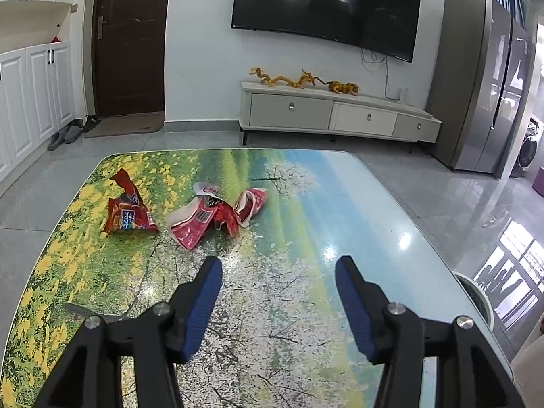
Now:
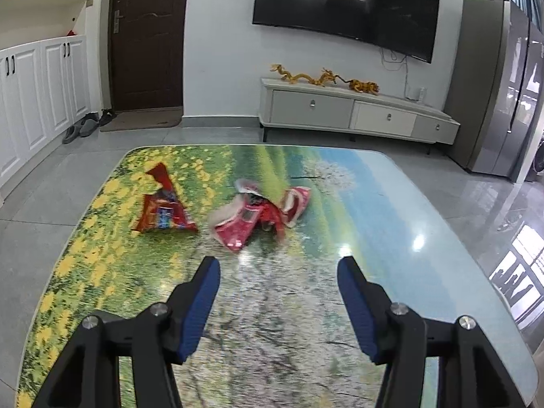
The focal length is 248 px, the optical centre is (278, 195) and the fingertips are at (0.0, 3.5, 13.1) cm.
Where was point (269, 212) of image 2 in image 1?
[224, 213]
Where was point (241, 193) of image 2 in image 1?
[198, 196]
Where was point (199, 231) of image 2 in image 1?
[160, 231]
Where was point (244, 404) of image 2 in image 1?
[188, 390]
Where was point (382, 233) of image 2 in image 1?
[341, 231]
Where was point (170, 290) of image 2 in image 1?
[131, 286]
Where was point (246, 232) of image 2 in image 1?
[200, 232]
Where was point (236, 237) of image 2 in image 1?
[190, 236]
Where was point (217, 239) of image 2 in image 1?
[174, 238]
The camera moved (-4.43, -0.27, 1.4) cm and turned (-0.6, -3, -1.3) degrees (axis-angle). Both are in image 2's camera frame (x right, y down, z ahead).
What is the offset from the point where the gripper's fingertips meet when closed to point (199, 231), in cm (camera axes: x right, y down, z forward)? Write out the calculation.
Match in image 1: (160, 231)
Lens distortion: too large to triangulate
Depth ~ 29.4 cm
Right of the camera ~ -9.8 cm
Down from the camera ~ 4.4 cm
Offset = (right, down, depth) - fingertips = (-9.8, 4.4, 29.4) - (0.0, 3.5, 13.1) = (-9.8, 0.9, 16.3) cm
Between the fingers? no
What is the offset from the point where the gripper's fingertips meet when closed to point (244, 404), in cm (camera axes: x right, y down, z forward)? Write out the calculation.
Match in image 1: (188, 390)
Lens distortion: too large to triangulate
Depth ~ 13.9 cm
Right of the camera ~ -2.6 cm
Down from the camera ~ 16.1 cm
Offset = (right, down, depth) - fingertips = (-2.6, 16.1, 13.9) - (0.0, 3.5, 13.1) = (-2.6, 12.6, 0.8) cm
Between the fingers? no
